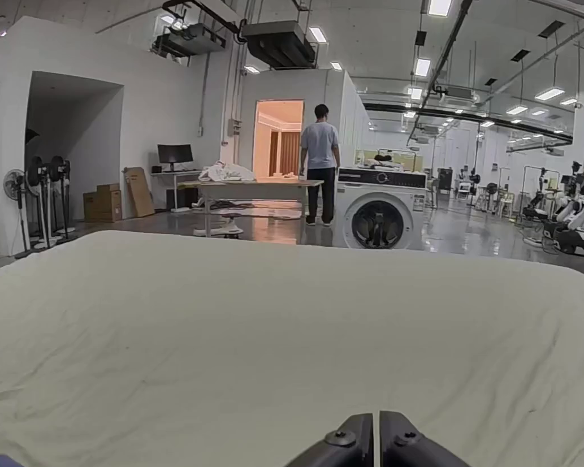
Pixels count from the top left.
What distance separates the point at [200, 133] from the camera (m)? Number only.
6.78
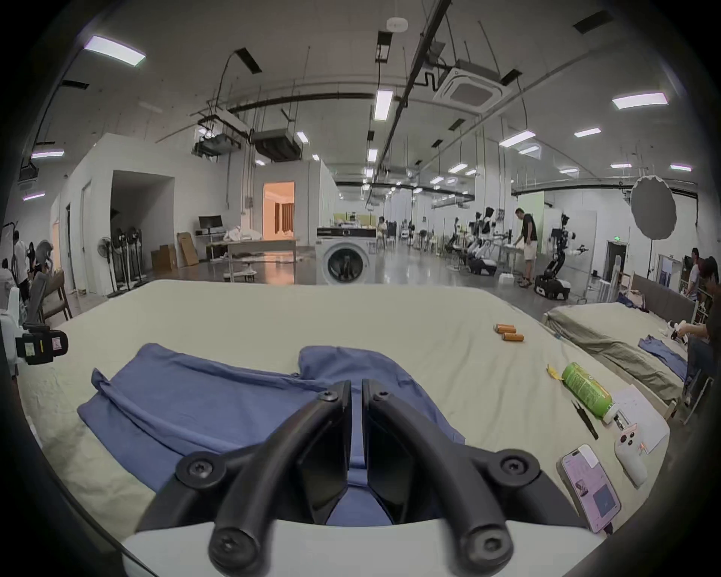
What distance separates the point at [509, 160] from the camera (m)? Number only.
5.13
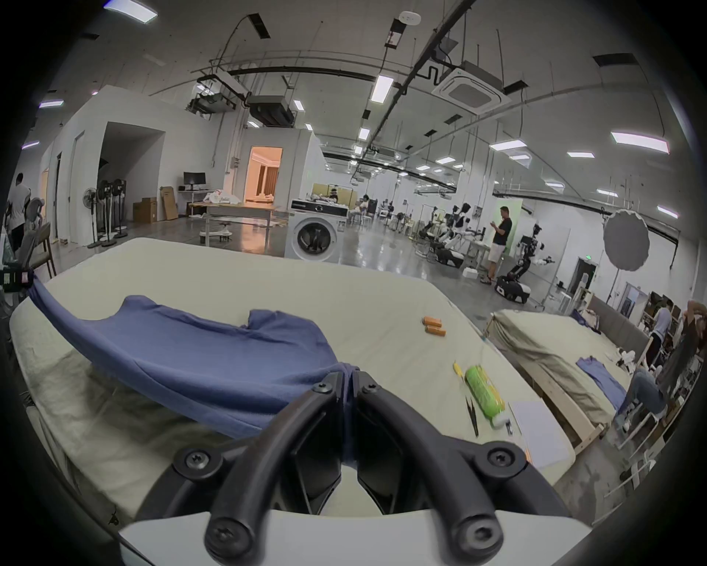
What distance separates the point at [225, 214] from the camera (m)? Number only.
1.87
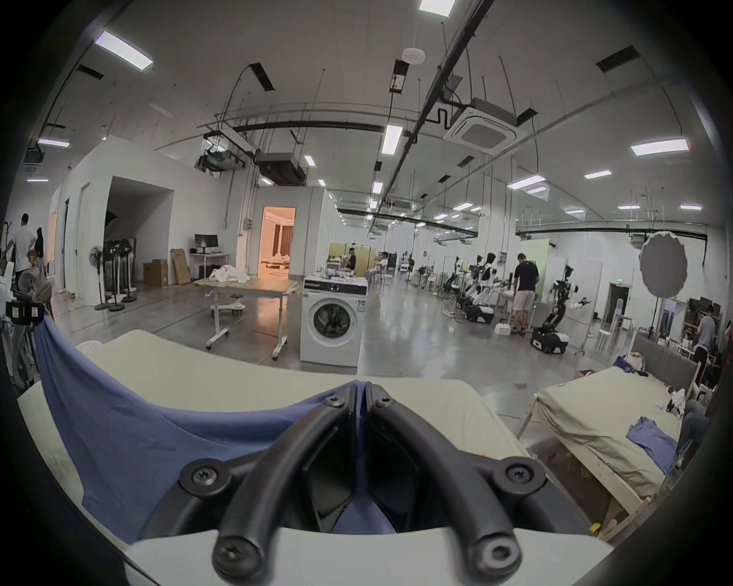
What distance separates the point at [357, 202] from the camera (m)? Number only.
8.68
